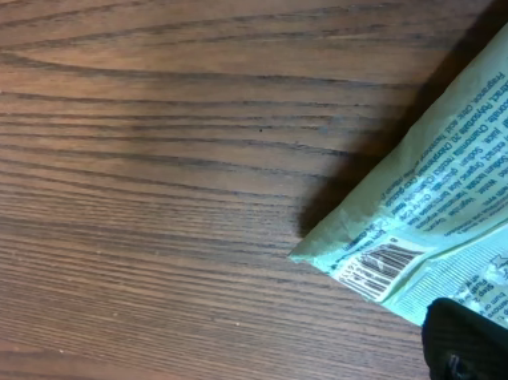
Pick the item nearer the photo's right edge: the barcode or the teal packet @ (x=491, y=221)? the teal packet
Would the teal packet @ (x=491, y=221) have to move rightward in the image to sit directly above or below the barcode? no
